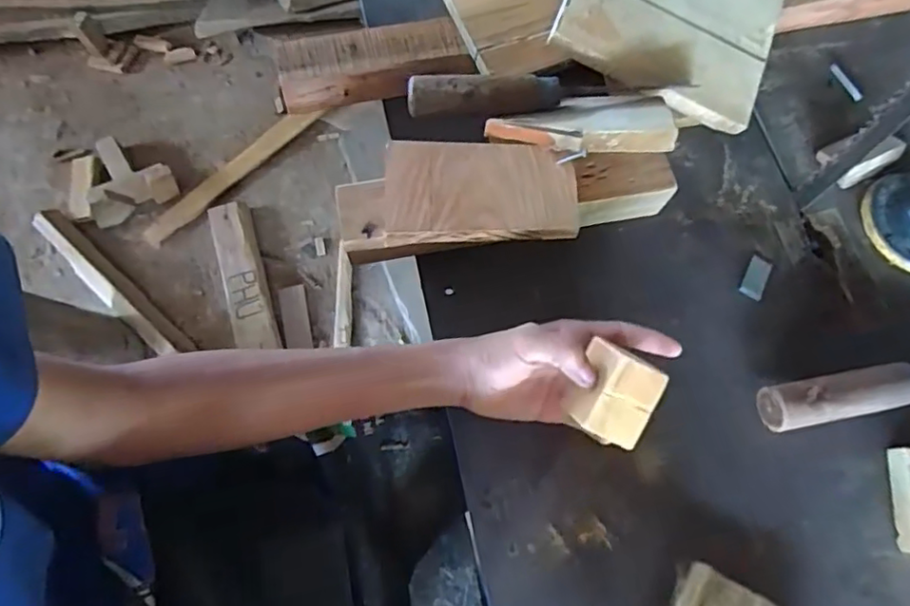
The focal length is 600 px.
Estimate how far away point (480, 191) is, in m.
0.410
